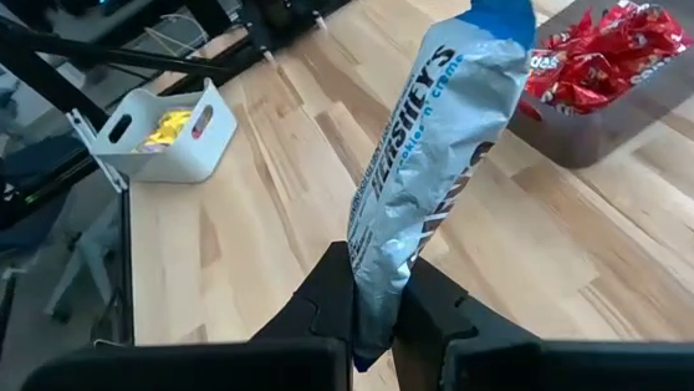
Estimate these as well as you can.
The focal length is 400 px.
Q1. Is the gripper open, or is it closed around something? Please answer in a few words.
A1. Closed around an item

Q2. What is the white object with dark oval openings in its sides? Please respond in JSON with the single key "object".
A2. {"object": "basket"}

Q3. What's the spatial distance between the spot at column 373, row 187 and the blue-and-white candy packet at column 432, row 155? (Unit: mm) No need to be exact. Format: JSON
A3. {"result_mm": 16}

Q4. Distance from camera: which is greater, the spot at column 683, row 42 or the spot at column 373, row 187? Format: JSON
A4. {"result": "spot at column 683, row 42"}

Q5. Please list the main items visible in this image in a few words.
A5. Candy packets, two containers, wooden table, gripper

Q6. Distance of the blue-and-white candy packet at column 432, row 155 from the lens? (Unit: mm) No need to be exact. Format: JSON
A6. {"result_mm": 77}

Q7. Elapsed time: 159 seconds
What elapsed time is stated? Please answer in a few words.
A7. 159 seconds

